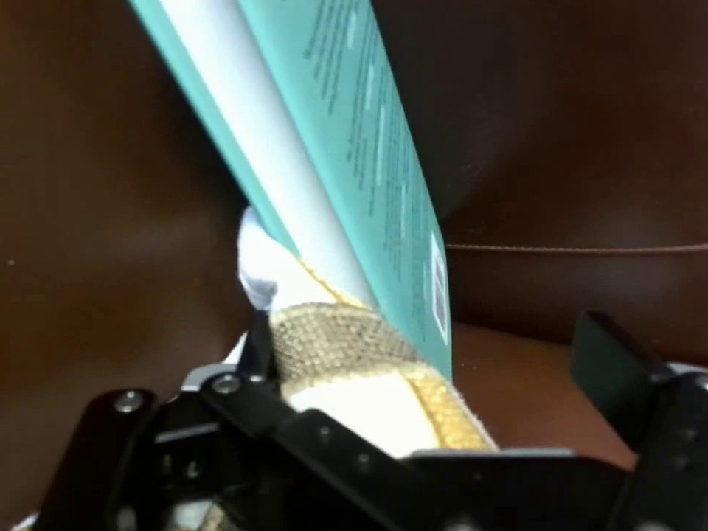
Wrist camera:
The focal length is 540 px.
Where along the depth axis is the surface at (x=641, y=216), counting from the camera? Around 12.2 in.
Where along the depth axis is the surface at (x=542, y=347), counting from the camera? Around 16.0 in.
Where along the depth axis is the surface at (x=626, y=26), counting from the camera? Around 9.5 in.
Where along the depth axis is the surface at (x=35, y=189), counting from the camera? Around 4.8 in.
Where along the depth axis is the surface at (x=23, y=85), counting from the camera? Around 4.7 in.
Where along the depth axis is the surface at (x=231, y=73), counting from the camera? Around 5.2 in.
